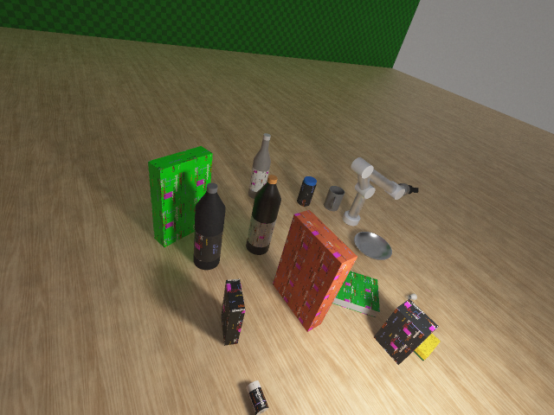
(1) Find the distance between the bottle located at column 260, row 168 and the jar located at column 306, row 191. In m, please. No need to be exact.
Solution: 0.24 m.
(2) How far back from the lens is the bowl located at column 372, row 245 (m)? No need to be exact.
Solution: 1.22 m.
(3) If you measured from the camera, would the spot at column 196, row 256 or the bottle located at column 260, row 168 be closer?
Solution: The spot at column 196, row 256.
(4) How far from the box located at column 232, row 311 is the bowl located at column 372, row 245 (m)? No need to be exact.
Solution: 0.75 m.
(5) Would you say the jar located at column 306, row 191 or the spot at column 46, row 336 is farther from the camera?
Solution: The jar located at column 306, row 191.
(6) Which is more close to camera, the spot at column 44, row 134 or the box located at column 232, row 311?
Solution: The box located at column 232, row 311.
(7) Does the spot at column 202, row 190 appear closer to the camera than the spot at column 137, row 335 in this picture? (Y/N)
Solution: N.
(8) i need the depth for the spot at column 187, row 205
In m, please. No need to be exact.
Solution: 0.97 m.
